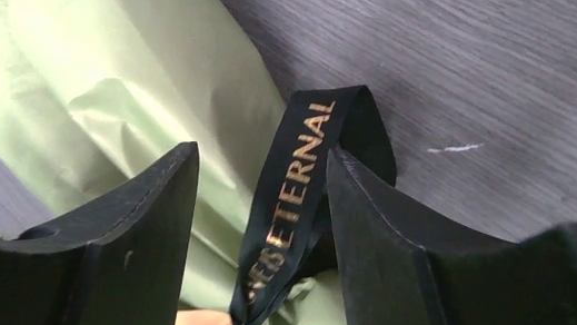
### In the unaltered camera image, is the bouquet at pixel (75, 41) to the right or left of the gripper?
Left.

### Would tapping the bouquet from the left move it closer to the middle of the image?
Yes.

